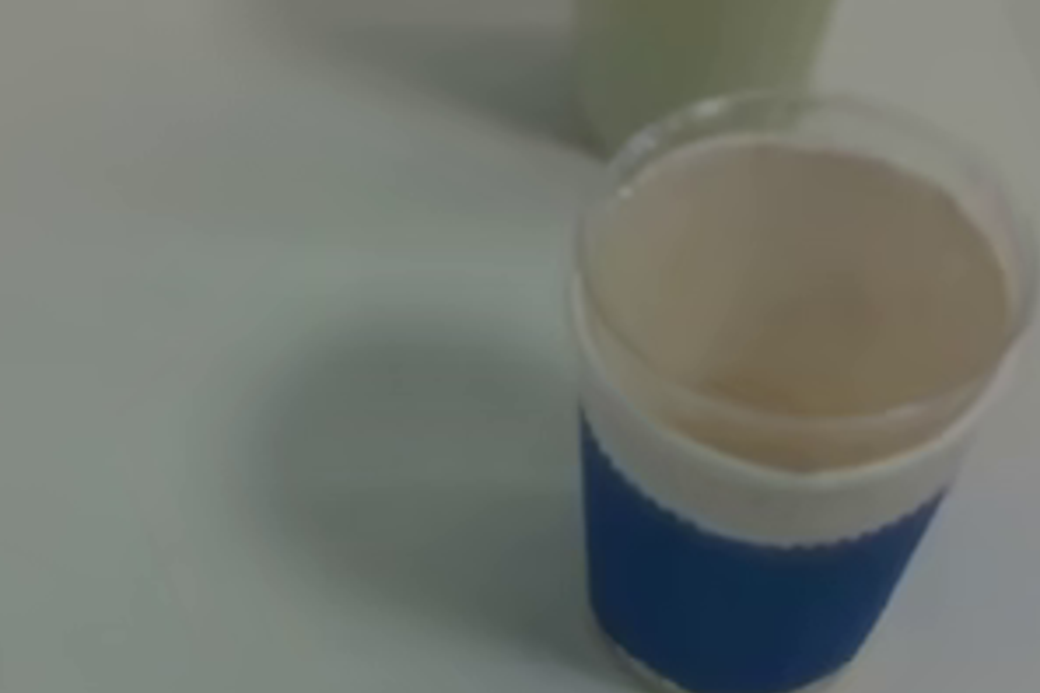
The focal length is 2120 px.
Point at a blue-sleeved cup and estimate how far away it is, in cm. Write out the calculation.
Location: (803, 271)
Edge pixels: (613, 642), (894, 113)
Span in pixels = √((894 - 613)² + (642 - 113)²) = 599 px
True span ≈ 10.9 cm
Distance from the camera = focal length · true span / span in pixels = 2120 · 10.9 / 599 = 38.6 cm
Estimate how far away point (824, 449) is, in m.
0.332
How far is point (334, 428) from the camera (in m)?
0.456
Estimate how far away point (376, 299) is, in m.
0.477
